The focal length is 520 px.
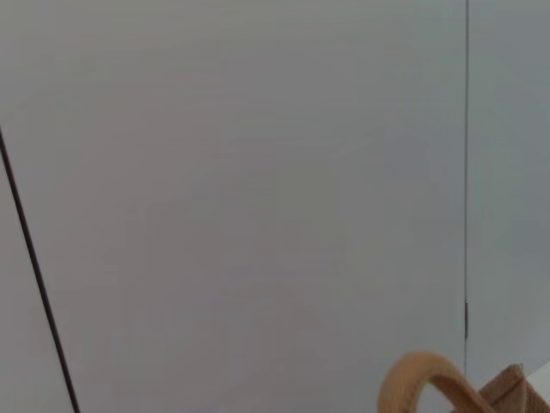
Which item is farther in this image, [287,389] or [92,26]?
[287,389]

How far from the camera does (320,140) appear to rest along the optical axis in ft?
1.349

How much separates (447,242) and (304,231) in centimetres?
17.9

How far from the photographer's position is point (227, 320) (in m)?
0.401

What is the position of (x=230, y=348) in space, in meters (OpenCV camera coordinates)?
(-0.030, 0.109, 0.410)

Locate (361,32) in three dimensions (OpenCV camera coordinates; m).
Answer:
(0.071, -0.136, 0.407)

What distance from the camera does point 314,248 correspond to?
1.422 ft

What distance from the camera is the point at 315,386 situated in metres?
0.470

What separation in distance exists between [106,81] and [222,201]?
11.4cm

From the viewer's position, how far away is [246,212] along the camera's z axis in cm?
38.9

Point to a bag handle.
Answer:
(430,379)

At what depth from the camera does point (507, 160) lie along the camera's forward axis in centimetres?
54.2

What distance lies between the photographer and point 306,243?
0.428m

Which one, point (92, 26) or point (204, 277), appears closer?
point (92, 26)

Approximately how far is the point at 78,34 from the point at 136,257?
0.140 metres

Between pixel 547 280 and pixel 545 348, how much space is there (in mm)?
101

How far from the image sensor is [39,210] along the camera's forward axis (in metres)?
0.306

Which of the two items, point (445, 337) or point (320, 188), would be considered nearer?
point (320, 188)
